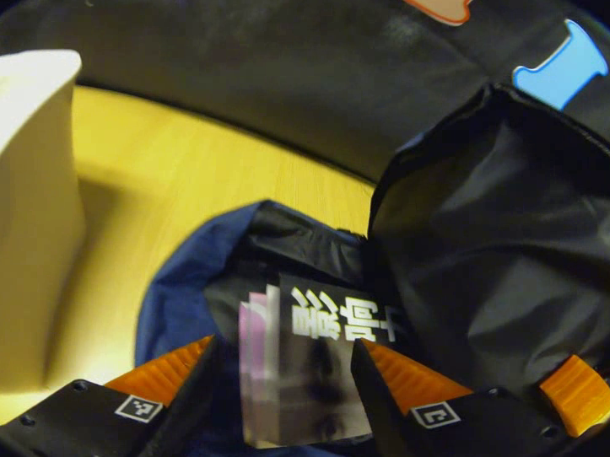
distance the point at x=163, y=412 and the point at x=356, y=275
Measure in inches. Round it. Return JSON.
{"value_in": 9}
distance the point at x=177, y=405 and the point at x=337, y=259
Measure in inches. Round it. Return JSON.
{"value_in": 8}
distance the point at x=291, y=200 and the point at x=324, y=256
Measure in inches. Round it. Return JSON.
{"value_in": 5}
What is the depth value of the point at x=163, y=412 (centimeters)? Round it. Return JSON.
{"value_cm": 6}
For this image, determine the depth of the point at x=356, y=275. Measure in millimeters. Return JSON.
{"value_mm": 268}
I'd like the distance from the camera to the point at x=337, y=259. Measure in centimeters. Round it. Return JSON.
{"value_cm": 27}
